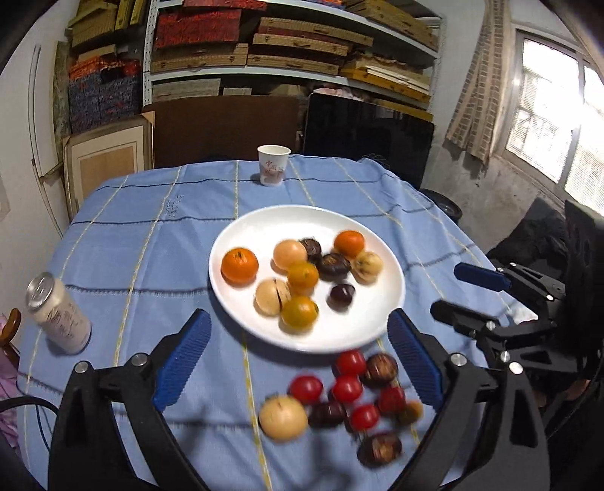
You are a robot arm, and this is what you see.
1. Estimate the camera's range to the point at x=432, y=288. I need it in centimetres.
Approximately 33.2cm
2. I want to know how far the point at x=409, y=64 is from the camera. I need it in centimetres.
Approximately 124.2cm
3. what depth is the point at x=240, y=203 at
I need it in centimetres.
Approximately 45.2cm
